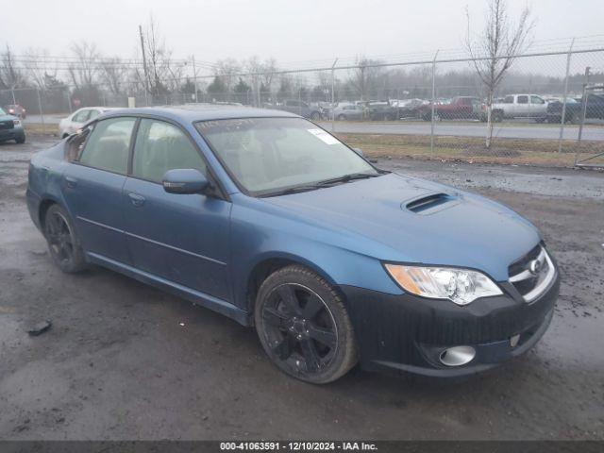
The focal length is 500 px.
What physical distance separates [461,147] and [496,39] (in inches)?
120

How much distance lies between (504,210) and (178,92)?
2234 centimetres

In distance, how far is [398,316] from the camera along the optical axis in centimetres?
256

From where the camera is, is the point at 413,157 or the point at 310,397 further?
the point at 413,157

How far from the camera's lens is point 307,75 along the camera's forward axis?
17.8m

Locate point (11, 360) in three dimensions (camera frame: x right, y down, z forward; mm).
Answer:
(-1931, 895, 3352)

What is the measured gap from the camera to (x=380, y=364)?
2.71 m

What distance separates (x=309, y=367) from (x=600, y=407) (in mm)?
1611

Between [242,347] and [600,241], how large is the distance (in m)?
4.39

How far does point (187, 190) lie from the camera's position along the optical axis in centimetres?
323

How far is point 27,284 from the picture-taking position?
184 inches

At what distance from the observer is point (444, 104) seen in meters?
16.5

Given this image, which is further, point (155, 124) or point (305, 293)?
point (155, 124)

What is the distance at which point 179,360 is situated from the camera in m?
3.30

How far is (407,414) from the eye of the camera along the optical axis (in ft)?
8.93

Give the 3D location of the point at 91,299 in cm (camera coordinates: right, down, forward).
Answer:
(-180, 63, 431)

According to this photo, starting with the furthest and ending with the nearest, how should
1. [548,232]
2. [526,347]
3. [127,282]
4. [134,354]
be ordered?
1. [548,232]
2. [127,282]
3. [134,354]
4. [526,347]

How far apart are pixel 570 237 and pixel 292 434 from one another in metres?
4.58

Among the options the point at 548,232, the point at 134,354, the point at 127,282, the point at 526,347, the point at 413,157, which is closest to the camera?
the point at 526,347

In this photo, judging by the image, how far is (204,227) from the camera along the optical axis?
3350mm

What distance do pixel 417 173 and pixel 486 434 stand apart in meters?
8.61

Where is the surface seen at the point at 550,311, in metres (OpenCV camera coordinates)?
(1.49, 0.51, 3.01)

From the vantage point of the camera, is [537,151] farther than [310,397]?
Yes
